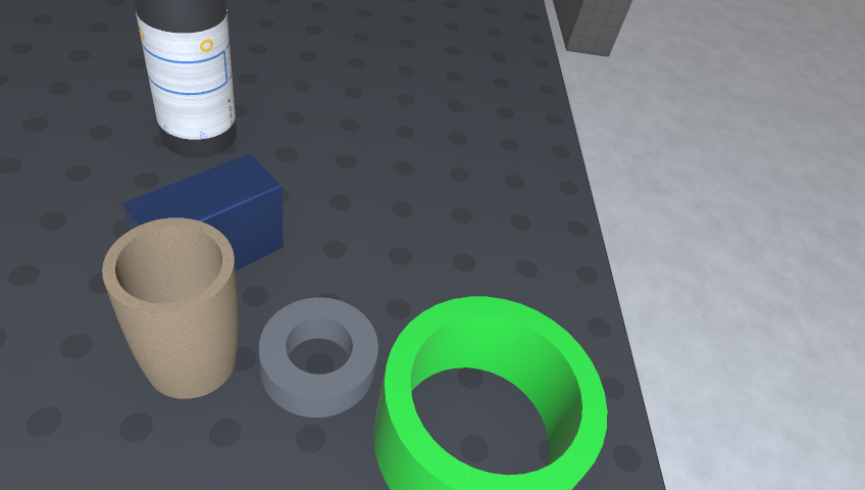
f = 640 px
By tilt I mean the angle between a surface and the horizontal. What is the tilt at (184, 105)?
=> 90 degrees
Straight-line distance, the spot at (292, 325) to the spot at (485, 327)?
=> 9.5 centimetres
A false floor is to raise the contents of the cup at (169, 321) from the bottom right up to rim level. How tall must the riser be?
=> 6.9 centimetres
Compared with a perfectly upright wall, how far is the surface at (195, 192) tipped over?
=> 90 degrees
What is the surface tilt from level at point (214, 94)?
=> 90 degrees
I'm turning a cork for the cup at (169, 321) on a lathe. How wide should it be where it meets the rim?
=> 4.0 centimetres
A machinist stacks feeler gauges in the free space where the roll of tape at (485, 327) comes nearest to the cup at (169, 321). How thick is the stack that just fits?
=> 7.0 centimetres
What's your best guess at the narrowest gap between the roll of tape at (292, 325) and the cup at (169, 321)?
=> 1.0 centimetres
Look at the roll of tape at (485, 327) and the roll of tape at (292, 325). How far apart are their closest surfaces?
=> 0.8 centimetres
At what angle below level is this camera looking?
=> 48 degrees
